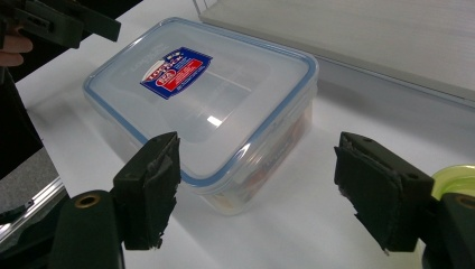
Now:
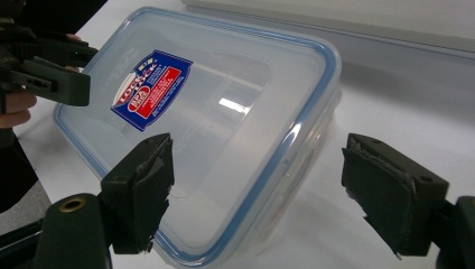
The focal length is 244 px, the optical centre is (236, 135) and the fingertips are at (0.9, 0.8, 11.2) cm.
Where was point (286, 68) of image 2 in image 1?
[279, 68]
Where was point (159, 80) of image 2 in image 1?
[184, 66]
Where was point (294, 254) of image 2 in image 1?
[270, 217]
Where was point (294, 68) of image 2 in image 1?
[285, 69]
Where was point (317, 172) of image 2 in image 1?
[295, 156]
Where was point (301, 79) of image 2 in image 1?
[290, 76]
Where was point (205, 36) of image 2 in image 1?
[223, 40]
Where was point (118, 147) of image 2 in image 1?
[144, 111]
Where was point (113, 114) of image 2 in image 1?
[142, 87]
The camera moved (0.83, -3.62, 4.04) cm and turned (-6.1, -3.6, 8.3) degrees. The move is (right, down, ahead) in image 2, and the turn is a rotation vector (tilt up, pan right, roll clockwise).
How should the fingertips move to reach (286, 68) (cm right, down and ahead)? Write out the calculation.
In image 1: (279, 68)
Lens distortion: small
With the camera's turn undone = (279, 68) rotated by (6.1, 3.6, -8.3) degrees = (284, 31)
Parallax in y = 31 - 68 = -37 px
Pixels from centre = 31 - 135 = -104 px
Depth = (focal length · move down - pixels from centre · move ahead) / parallax = (244 · (-3.62) - (-104) · 4.04) / (-37) = (-883.28 - (-420.16)) / (-37) = -463.12 / (-37) = 12.5 cm
Right of the camera = (x - centre x) · depth / focal length = (286 - 236) · 12.5 / 244 = 2.6 cm
Down from the camera = (y - centre y) · depth / focal length = (68 - 135) · 12.5 / 244 = -3.4 cm
Offset = (right, down, depth) - fingertips = (2.6, -3.4, 12.5) - (0.9, 0.8, 11.2) = (1.7, -4.2, 1.3) cm
Between the fingers? no
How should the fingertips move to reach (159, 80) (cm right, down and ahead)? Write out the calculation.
In image 1: (184, 66)
Lens distortion: small
With the camera's turn undone = (184, 66) rotated by (6.1, 3.6, -8.3) degrees = (187, 46)
Parallax in y = 46 - 80 = -34 px
Pixels from centre = 46 - 135 = -89 px
Depth = (focal length · move down - pixels from centre · move ahead) / parallax = (244 · (-3.62) - (-89) · 4.04) / (-34) = (-883.28 - (-359.56)) / (-34) = -523.72 / (-34) = 15.4 cm
Right of the camera = (x - centre x) · depth / focal length = (159 - 236) · 15.4 / 244 = -4.9 cm
Down from the camera = (y - centre y) · depth / focal length = (80 - 135) · 15.4 / 244 = -3.5 cm
Offset = (right, down, depth) - fingertips = (-4.9, -3.5, 15.4) - (0.9, 0.8, 11.2) = (-5.8, -4.3, 4.2) cm
Between the fingers? no
